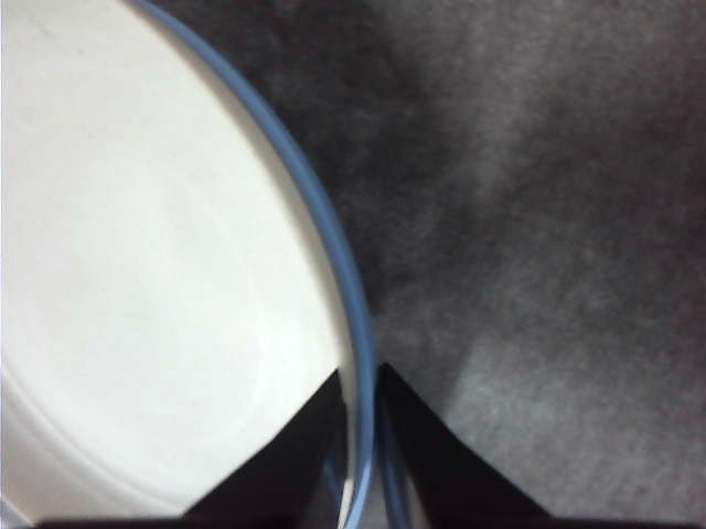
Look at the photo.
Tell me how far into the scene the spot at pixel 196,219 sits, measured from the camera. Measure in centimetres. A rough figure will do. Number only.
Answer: 14
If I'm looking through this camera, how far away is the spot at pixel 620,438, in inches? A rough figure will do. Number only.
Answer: 5
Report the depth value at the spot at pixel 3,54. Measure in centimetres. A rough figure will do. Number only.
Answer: 14
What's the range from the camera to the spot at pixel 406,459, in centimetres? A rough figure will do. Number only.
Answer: 8
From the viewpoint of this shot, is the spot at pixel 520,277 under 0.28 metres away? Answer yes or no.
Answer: Yes.
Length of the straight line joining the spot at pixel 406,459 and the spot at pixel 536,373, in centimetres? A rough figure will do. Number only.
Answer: 6
